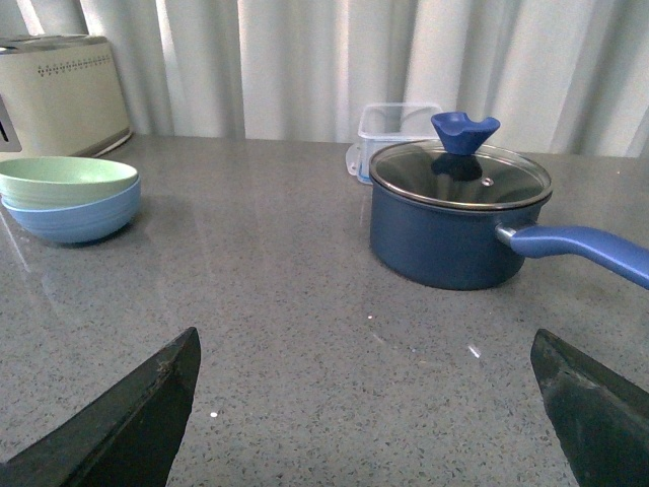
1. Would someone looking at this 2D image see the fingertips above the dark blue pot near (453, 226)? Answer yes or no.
No
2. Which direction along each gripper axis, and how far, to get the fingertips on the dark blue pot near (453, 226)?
Right: 9.9 centimetres, down: 8.4 centimetres, forward: 22.6 centimetres
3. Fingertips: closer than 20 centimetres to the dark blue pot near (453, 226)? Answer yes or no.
No
